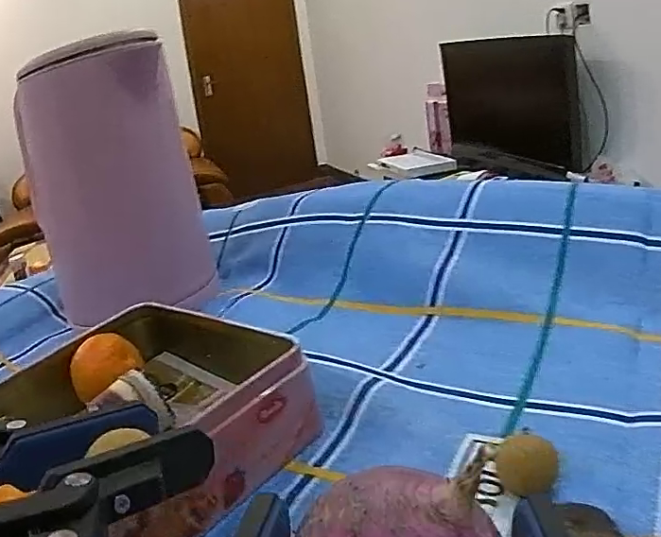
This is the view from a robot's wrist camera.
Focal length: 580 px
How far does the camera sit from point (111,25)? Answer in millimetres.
That's 3926 millimetres.

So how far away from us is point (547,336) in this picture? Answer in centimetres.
Point (547,336) sits about 32.1 centimetres away.

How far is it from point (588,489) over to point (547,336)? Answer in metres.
Approximately 0.129 metres.

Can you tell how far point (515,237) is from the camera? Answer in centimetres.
Somewhere near 39.1 centimetres.

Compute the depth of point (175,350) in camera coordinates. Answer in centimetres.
It's roughly 36.2 centimetres from the lens.

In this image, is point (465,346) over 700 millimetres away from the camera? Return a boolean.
false

